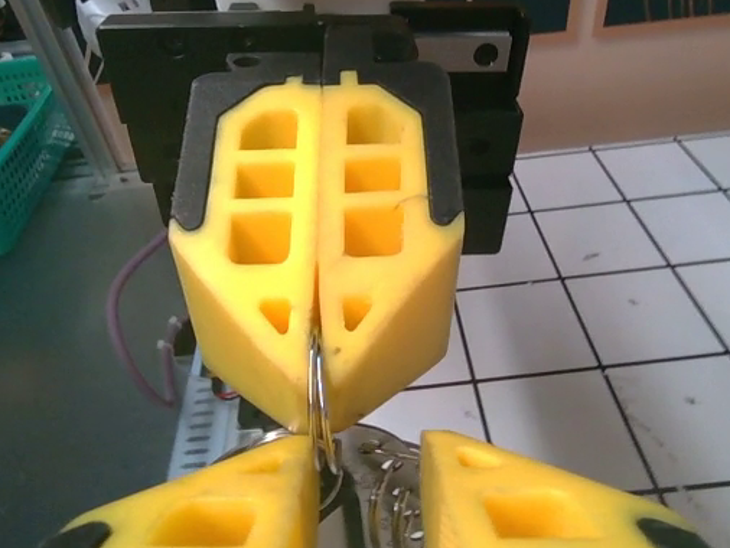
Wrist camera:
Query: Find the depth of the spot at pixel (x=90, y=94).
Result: About 25.7 in.
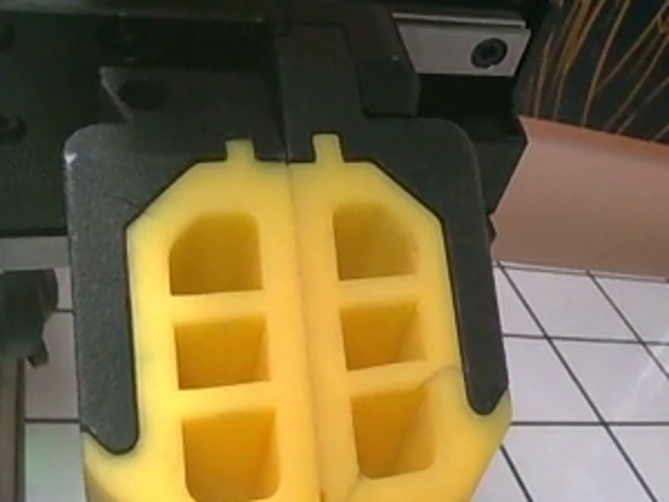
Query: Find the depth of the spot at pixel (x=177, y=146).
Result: About 4.3 in.
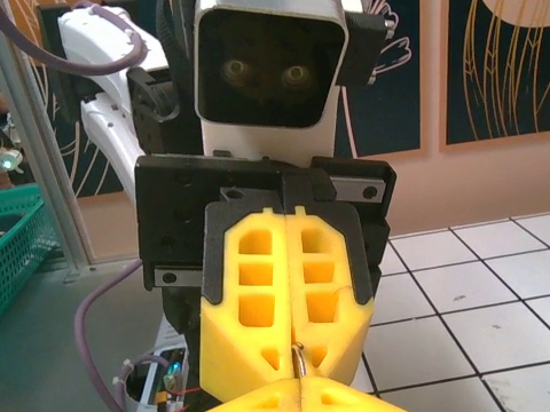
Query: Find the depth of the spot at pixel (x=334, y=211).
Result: About 6.0 in.
